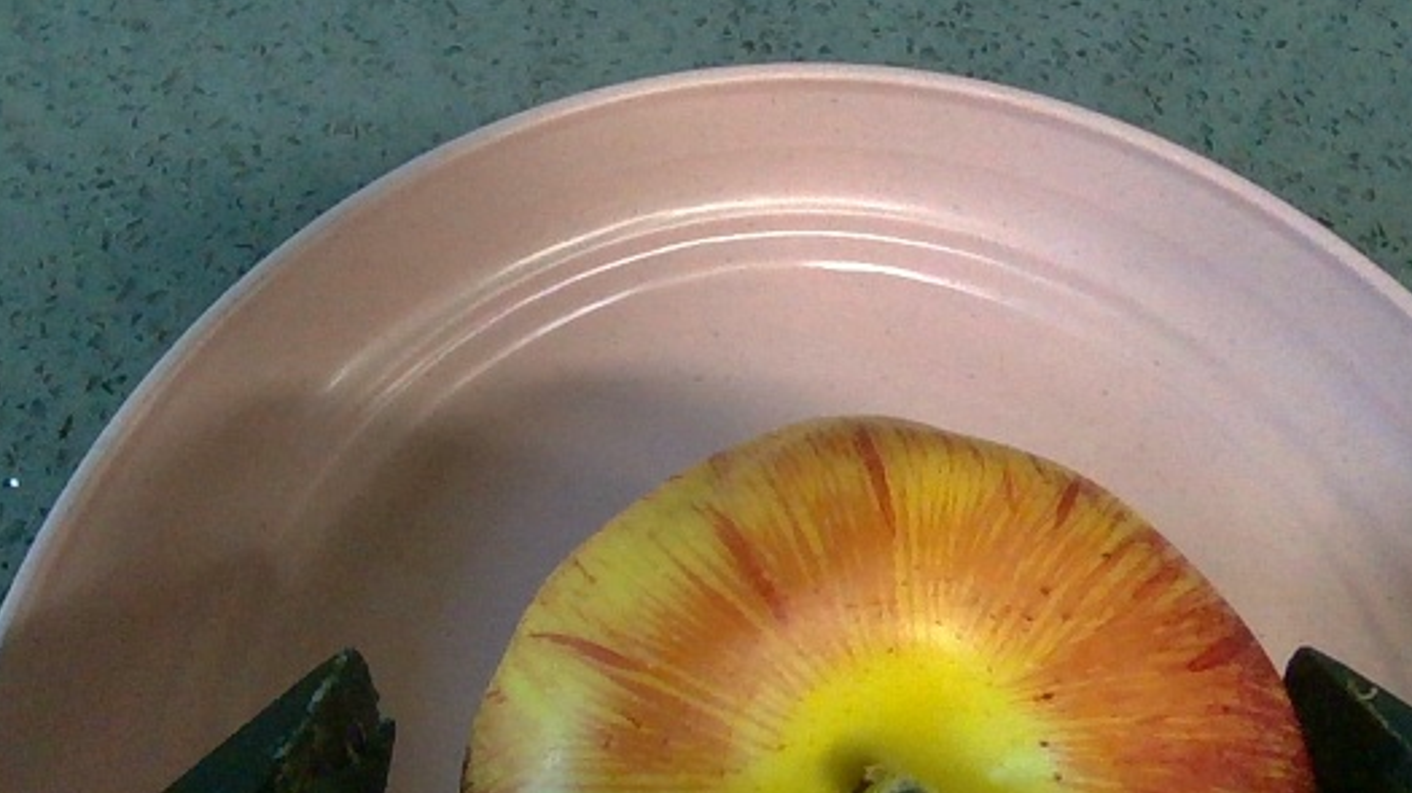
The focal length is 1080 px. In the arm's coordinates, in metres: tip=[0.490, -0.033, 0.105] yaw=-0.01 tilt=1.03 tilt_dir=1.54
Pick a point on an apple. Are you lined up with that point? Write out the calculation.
Apple: pixel (896, 788)
Spot straight below the gripper: (805, 666)
Error right in the image ≈ 0.002 m
Error up in the image ≈ -0.016 m
Image right, in the arm's axes = (cos(yaw), sin(yaw)) = (cos(-0.01), sin(-0.01)) = (1.000, -0.010)
Image up, in the arm's axes = (-sin(yaw), cos(yaw)) = (0.010, 1.000)
Move = error right * image right + error up * image up = 0.002 * (1.000, -0.010) + (-0.016) * (0.010, 1.000) = (0.002, -0.016) m
New position = tip + move = (0.490, -0.033) + (0.002, -0.016) = (0.492, -0.049) m
Distance to move = sqrt(0.002^2 + (-0.016)^2) = 0.016 m
Lined up (within 0.02 m)? 0.016 < 0.02, so yes
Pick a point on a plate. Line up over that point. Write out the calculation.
Plate: pixel (662, 291)
Spot straight below the gripper: (805, 666)
Error right in the image ≈ -0.016 m
Error up in the image ≈ 0.066 m
Image right, in the arm's axes = (cos(yaw), sin(yaw)) = (cos(-0.01), sin(-0.01)) = (1.000, -0.010)
Image up, in the arm's axes = (-sin(yaw), cos(yaw)) = (0.010, 1.000)
Move = error right * image right + error up * image up = -0.016 * (1.000, -0.010) + 0.066 * (0.010, 1.000) = (-0.015, 0.066) m
New position = tip + move = (0.490, -0.033) + (-0.015, 0.066) = (0.475, 0.033) m
Distance to move = sqrt((-0.015)^2 + 0.066^2) = 0.068 m
Lined up already (within 0.02 m)? 0.068 >= 0.02, so no
